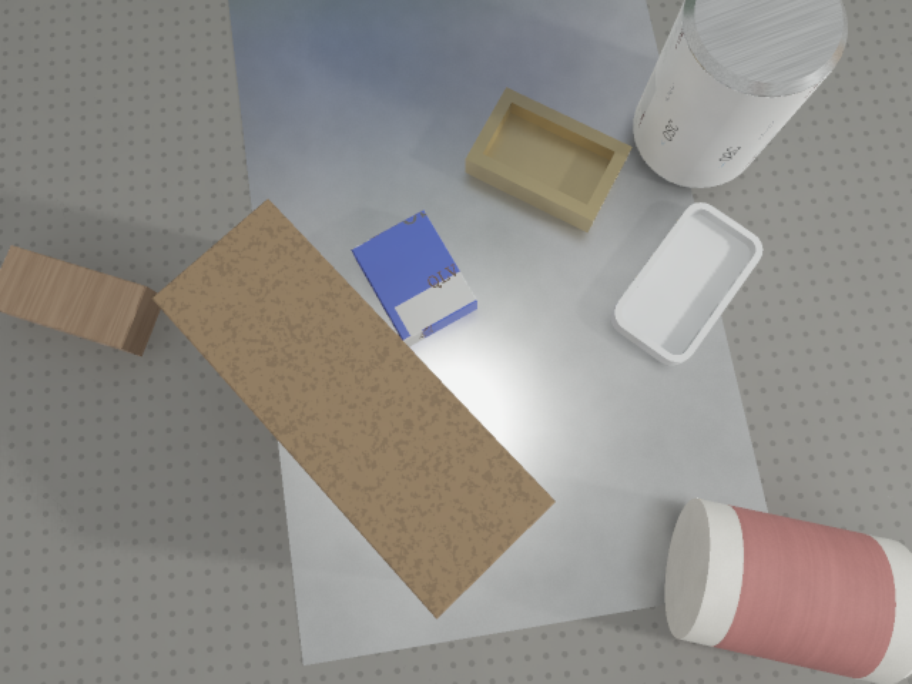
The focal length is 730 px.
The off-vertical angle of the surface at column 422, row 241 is 90°.
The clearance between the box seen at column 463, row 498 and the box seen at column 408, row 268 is 0.5 cm.
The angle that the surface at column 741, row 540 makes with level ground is 32°.
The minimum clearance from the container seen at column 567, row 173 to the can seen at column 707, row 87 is 0.8 cm.
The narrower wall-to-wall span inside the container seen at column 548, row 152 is 3.6 cm.
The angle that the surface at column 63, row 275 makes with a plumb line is 90°.
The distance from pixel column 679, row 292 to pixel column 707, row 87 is 11.8 cm.
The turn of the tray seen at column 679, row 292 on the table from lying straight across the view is 53°.
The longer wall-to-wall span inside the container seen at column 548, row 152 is 6.6 cm.
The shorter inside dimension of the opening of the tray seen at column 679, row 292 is 4.1 cm.
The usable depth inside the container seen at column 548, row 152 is 1.2 cm.
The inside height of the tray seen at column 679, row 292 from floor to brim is 0.8 cm.
